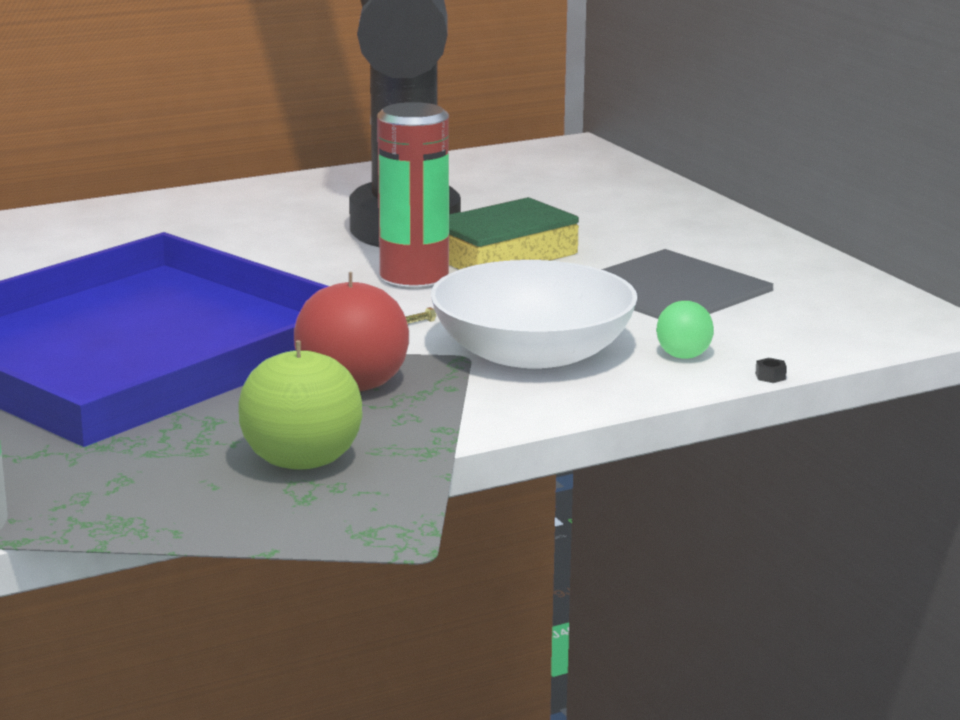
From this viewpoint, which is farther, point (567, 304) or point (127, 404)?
point (567, 304)

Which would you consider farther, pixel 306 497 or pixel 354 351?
pixel 354 351

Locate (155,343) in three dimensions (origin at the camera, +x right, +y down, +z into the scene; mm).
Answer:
(-226, -12, 1296)

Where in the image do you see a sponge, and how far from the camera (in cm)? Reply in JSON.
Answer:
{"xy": [511, 233], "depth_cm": 144.0}

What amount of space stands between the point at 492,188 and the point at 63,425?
60.3 cm

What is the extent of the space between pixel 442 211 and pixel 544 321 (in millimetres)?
130

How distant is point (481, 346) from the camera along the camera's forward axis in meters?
1.24

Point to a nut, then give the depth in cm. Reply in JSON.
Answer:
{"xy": [771, 370], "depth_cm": 124.4}

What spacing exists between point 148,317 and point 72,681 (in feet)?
2.17

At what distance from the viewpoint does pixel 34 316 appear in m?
1.34

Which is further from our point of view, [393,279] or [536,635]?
[536,635]

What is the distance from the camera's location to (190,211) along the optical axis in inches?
62.55

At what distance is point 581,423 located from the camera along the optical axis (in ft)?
3.89

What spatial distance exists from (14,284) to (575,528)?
826mm

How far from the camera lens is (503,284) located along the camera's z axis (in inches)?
52.73

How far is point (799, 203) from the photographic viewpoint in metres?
1.54

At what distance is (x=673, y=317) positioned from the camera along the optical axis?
1.27 metres

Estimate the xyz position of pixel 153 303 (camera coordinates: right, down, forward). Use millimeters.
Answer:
(-241, -42, 1370)

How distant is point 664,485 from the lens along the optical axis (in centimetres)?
181.7
